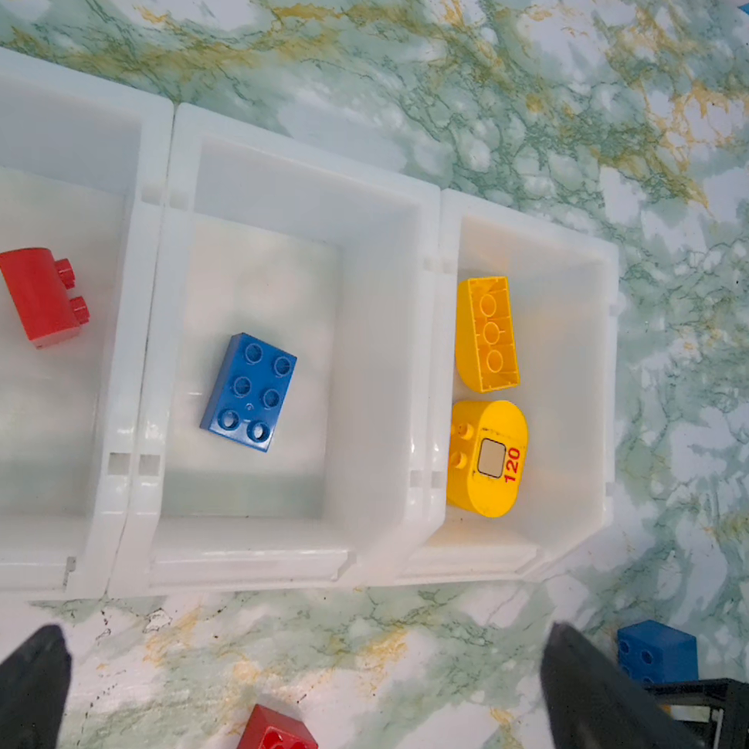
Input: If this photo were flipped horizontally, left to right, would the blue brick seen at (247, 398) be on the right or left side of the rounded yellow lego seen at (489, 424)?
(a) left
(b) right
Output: (b)
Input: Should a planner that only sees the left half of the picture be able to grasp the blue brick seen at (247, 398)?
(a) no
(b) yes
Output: (b)
